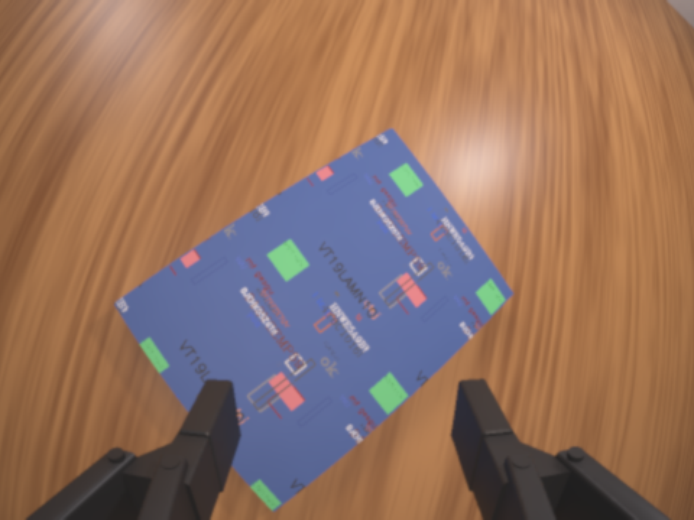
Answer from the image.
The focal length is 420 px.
1. Taking 24 cm as the threshold, is the surface at (61, 441) beyond it from the camera? (Y/N)
N.
2. What is the distance between the camera and the book at (320, 311)? (Unit: centimeters) A rough figure will do.
20 cm.
3. Depth to the surface at (590, 356), please. (Unit: centimeters) A rough figure will do.
26 cm.
